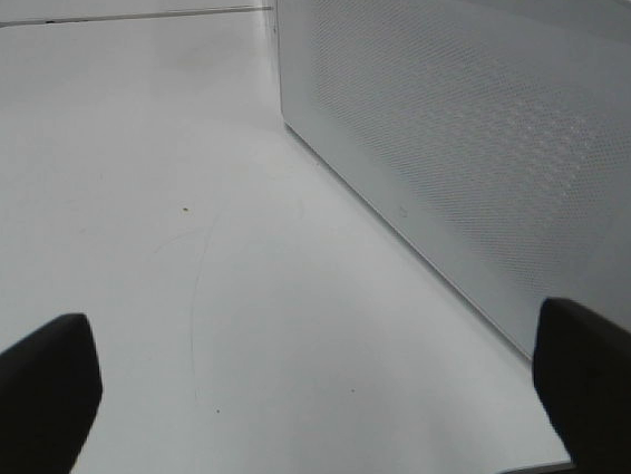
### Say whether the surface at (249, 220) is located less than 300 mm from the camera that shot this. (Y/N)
N

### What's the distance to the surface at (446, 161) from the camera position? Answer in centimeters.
35.4 cm

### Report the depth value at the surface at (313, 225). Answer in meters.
0.464 m

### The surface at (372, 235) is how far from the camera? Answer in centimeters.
45.6 cm

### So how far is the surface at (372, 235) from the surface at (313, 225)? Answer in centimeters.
5.0 cm

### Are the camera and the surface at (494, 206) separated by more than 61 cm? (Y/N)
N

